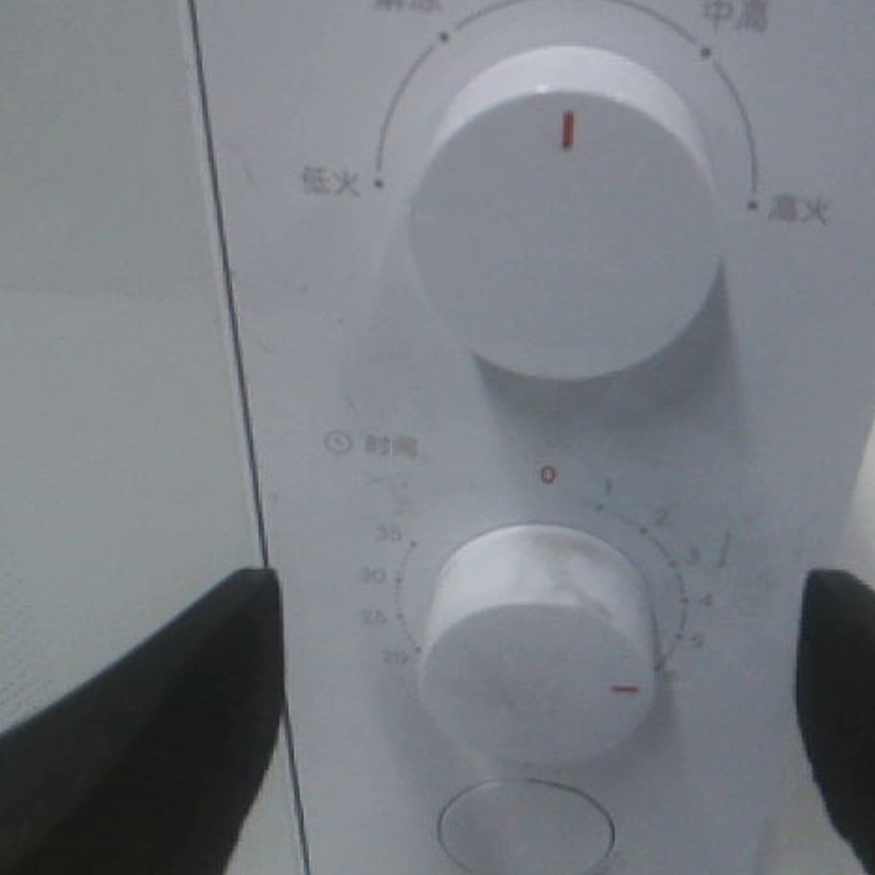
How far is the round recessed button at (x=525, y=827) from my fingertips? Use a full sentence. Right now, the round recessed button at (x=525, y=827) is 8.8 centimetres from the gripper tips.
